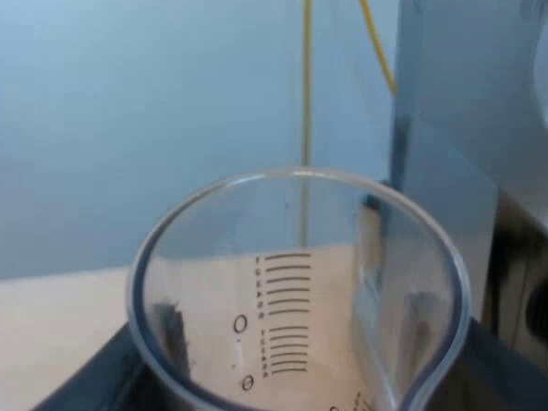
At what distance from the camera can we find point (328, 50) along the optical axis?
89.6 cm

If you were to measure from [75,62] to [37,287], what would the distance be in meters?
0.383

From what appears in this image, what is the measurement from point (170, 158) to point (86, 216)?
0.163 metres

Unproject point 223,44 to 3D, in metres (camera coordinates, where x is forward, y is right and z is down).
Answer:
(0.833, -0.075, -0.237)

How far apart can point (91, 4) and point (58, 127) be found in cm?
18.2

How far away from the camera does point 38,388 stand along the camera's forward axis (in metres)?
0.426

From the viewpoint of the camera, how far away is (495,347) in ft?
0.296

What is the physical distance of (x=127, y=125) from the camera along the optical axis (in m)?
0.845

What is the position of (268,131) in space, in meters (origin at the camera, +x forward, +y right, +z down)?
(0.912, -0.009, -0.120)

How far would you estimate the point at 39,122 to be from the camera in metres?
0.818

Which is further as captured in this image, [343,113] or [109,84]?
[343,113]

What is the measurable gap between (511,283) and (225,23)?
0.673 m

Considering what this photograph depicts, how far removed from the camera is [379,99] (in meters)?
0.949

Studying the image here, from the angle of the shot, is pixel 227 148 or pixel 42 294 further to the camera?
pixel 227 148

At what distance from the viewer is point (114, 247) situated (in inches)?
36.65

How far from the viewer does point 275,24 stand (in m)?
0.838

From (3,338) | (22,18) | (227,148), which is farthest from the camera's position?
(227,148)

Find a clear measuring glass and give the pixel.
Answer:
[294,295]
